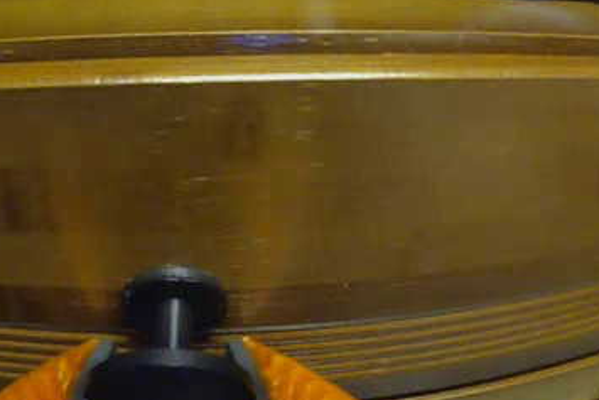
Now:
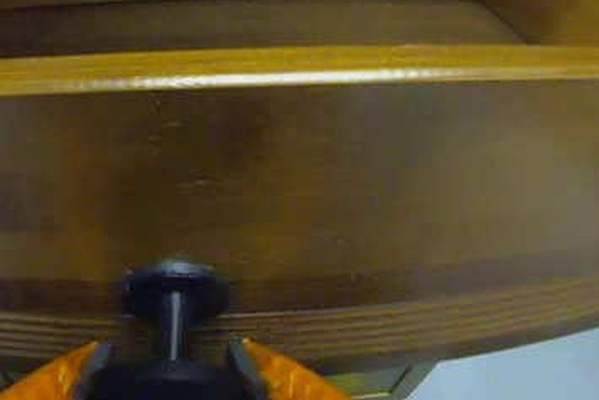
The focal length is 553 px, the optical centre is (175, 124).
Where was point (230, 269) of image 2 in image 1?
moved
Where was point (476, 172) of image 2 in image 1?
moved
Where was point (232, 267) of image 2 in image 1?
moved
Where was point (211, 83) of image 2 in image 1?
moved
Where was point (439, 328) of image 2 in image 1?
moved
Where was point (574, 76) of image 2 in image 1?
moved
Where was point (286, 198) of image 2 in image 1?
moved
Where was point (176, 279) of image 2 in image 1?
moved
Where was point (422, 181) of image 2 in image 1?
moved
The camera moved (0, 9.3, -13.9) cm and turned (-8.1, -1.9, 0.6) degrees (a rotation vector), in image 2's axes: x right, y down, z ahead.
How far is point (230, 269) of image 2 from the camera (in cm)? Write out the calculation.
Same point in image 1: it moved, so can't triangulate
Estimated depth: about 13.6 cm
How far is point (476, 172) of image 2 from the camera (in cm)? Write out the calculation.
Same point in image 1: it moved, so can't triangulate
Estimated depth: about 11.8 cm
